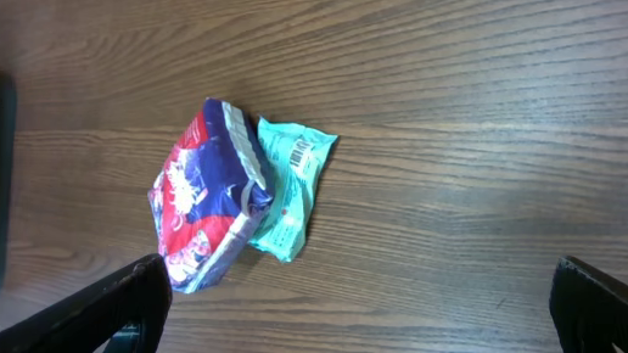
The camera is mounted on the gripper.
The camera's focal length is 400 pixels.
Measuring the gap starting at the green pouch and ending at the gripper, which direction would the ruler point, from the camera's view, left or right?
Right
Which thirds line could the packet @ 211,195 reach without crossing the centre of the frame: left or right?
Left
